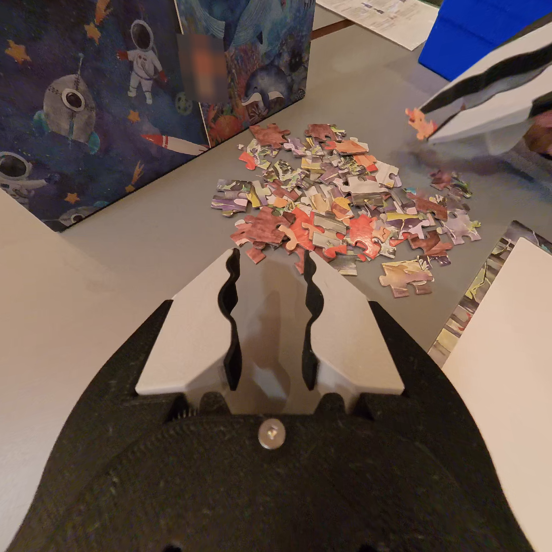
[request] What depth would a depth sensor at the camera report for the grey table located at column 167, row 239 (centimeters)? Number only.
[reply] 18.6
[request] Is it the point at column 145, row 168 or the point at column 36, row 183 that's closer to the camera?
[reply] point at column 36, row 183
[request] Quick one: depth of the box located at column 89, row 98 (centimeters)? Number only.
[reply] 14.6
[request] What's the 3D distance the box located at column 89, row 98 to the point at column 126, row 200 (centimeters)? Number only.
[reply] 7.1
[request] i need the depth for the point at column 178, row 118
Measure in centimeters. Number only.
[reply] 19.2
